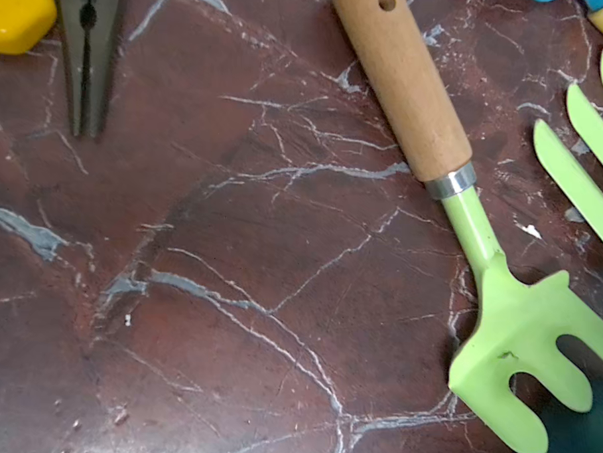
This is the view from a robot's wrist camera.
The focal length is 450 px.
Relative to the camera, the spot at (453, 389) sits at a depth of 0.199 meters.
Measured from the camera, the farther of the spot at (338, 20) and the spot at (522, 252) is the spot at (522, 252).
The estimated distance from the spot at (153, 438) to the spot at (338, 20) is 0.169 meters.
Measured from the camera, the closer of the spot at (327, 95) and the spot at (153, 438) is the spot at (153, 438).
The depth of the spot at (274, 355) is 0.176 meters.
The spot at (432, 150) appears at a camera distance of 0.178 meters.
